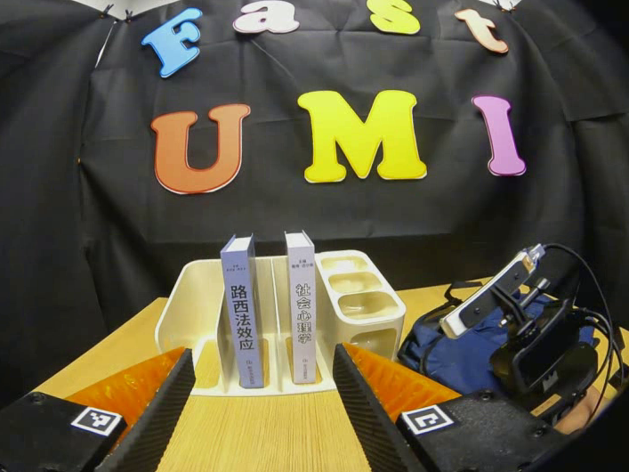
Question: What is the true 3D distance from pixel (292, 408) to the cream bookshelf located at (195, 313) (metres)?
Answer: 0.268 m

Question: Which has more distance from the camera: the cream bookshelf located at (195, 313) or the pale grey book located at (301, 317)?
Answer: the cream bookshelf

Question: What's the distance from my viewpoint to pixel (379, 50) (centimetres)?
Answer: 65.9 cm

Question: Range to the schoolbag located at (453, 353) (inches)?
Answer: 14.6 in

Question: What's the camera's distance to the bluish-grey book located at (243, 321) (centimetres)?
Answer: 32.1 cm

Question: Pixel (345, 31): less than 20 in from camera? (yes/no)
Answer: no

